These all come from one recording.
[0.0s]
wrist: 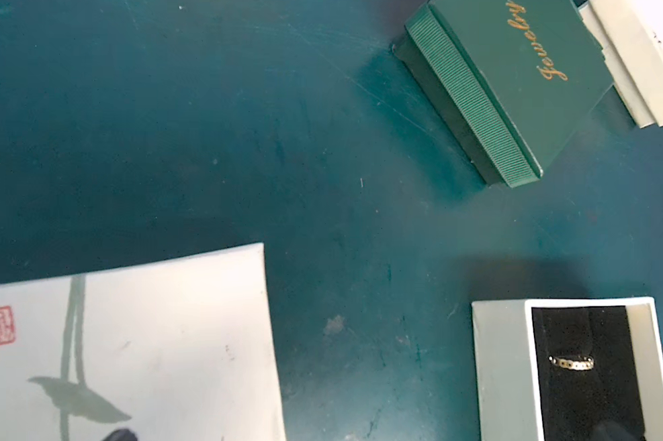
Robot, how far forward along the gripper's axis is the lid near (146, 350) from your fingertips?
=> Approximately 2.6 cm.
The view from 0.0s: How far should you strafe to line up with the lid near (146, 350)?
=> Left 6.0 cm.
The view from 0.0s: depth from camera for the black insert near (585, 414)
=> Approximately 19.7 cm.
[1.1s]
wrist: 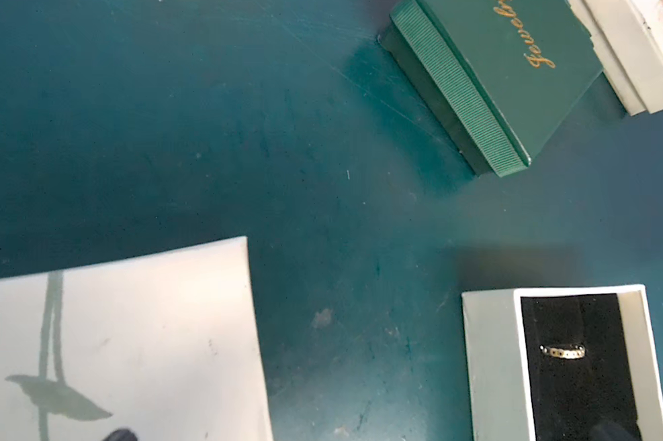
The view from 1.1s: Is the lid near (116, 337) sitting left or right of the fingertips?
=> Left.
